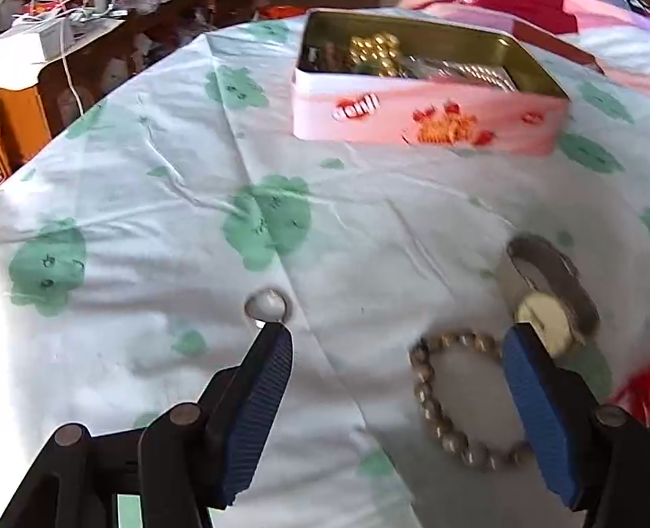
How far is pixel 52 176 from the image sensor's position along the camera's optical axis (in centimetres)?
22.5

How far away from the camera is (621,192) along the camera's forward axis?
0.253 meters

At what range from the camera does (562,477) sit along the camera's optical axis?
0.210 feet

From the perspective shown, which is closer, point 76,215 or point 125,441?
point 125,441

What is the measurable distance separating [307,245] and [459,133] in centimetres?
14.0

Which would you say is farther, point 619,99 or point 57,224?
point 619,99

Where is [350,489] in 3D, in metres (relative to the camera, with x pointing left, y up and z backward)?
(-0.006, -0.076, -0.129)

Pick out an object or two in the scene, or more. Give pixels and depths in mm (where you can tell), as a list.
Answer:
- pink tin [426,97]: 251 mm
- small ring [269,304]
- bead bracelet [464,401]
- cluttered sideboard [67,21]: 810 mm
- wristwatch [550,297]: 162 mm

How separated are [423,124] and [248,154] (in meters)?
0.117

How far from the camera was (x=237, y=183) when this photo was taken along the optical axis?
23.8 cm

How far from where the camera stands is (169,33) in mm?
1422

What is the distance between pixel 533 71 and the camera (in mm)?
308

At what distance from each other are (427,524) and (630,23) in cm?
101.7

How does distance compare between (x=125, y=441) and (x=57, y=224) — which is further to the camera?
(x=57, y=224)

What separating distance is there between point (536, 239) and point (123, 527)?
0.225 meters

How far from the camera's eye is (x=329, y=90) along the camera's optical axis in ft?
0.816

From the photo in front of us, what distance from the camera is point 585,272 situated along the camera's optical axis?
0.671ft

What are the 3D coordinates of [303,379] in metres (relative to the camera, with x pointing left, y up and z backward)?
(0.009, -0.045, -0.162)
